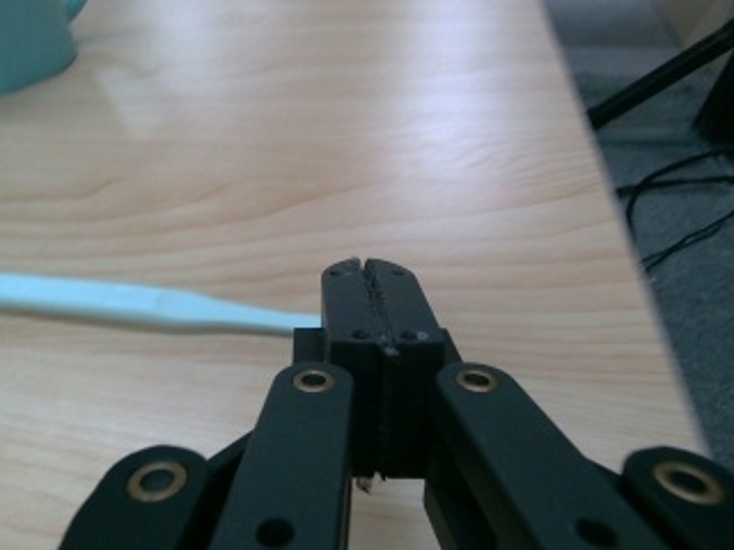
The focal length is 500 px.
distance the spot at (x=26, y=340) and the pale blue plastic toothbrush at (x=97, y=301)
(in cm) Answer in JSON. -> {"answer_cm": 2.5}
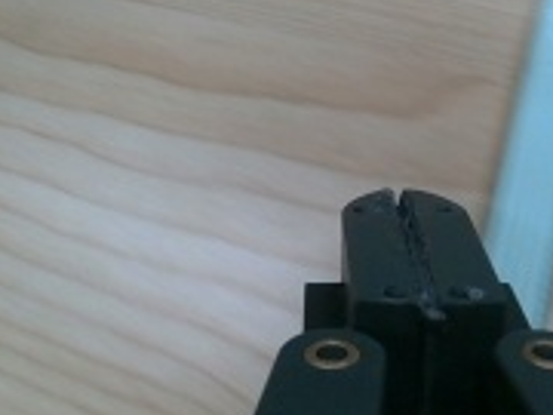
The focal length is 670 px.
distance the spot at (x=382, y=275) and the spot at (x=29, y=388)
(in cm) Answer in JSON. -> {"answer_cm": 6.7}
